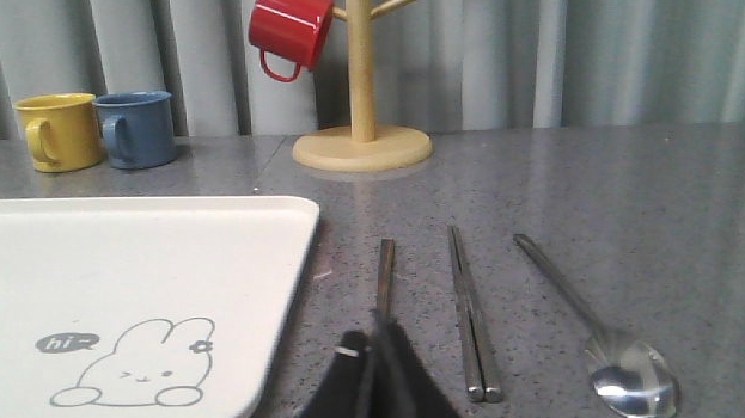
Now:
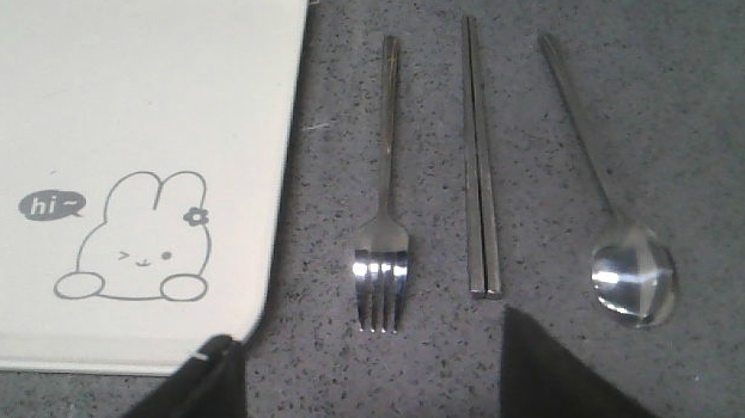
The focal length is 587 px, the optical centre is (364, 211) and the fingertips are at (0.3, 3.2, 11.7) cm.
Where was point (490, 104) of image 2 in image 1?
[477, 274]
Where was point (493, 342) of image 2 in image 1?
out of view
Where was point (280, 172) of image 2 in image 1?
[284, 316]
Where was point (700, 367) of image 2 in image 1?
out of view
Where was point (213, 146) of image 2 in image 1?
[225, 302]
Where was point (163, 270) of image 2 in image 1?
[161, 384]
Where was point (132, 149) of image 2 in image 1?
[150, 306]
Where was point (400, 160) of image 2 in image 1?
[397, 308]
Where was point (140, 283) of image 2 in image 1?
[136, 394]
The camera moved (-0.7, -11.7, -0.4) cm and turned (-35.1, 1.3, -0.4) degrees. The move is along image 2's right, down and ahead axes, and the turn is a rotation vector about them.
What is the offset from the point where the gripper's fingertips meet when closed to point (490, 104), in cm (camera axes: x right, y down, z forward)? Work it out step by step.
Match in image 1: (477, 274)
Lens distortion: small
Corrected for the turn = (477, 274) rotated by (35.1, -1.3, 0.4) degrees = (478, -113)
Disparity in y = -113 - 104 = -217 px
Pixels from centre = -113 - 211 = -324 px
Depth = (focal length * move down - pixels from centre * move ahead) / disparity = (587 * (-11.7) - (-324) * (-0.4)) / (-217) = (-6867.9 - 129.6) / (-217) = -6997.5 / (-217) = 32.2 cm
Right of the camera = (x - centre x) * depth / focal length = (490 - 364) * 32.2 / 587 = 6.9 cm
Down from the camera = (y - centre y) * depth / focal length = (104 - 211) * 32.2 / 587 = -5.9 cm
Offset = (right, down, depth) - fingertips = (6.9, -5.9, 32.2) - (0.3, 3.2, 11.7) = (6.6, -9.1, 20.5) cm
Is that point where the fingertips would close? no
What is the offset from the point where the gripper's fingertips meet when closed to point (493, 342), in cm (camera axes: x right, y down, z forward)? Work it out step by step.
Match in image 1: out of view, so can't triangulate
Estimated depth ~ 24.8 cm
Right of the camera = (x - centre x) * depth / focal length = (493 - 364) * 24.8 / 587 = 5.5 cm
Down from the camera = (y - centre y) * depth / focal length = (342 - 211) * 24.8 / 587 = 5.5 cm
Offset = (right, down, depth) - fingertips = (5.5, 5.5, 24.8) - (0.3, 3.2, 11.7) = (5.2, 2.3, 13.1) cm
Is that point where the fingertips would close? no
